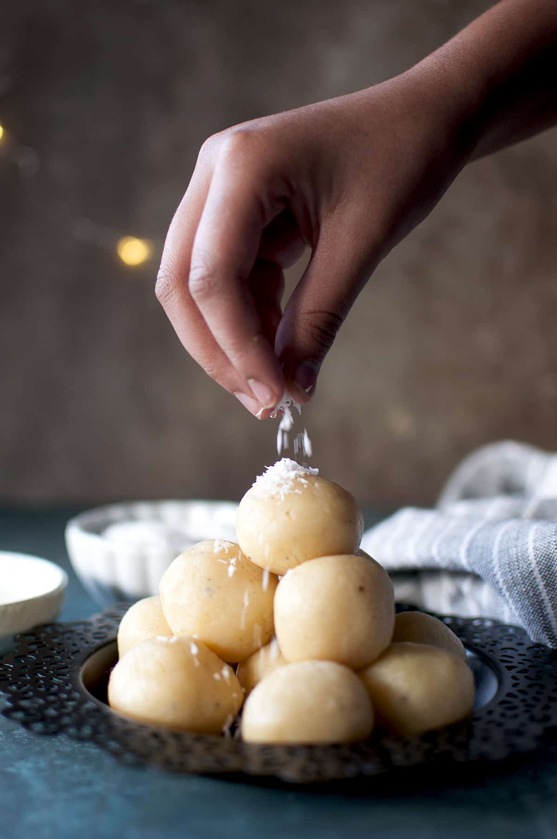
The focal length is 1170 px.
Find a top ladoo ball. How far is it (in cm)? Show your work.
Position in the image: (296, 518)
Endpoints: (236, 523), (360, 515)
Size in pixels = √((360 - 236)² + (523 - 515)²) = 124 px
Actual size ≈ 4.2 cm
Distance from the camera = focal length · actual size / size in pixels = 1170 · 4.2 / 124 = 39.6 cm
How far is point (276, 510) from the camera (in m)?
0.396
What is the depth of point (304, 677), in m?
0.355
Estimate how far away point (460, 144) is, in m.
0.442
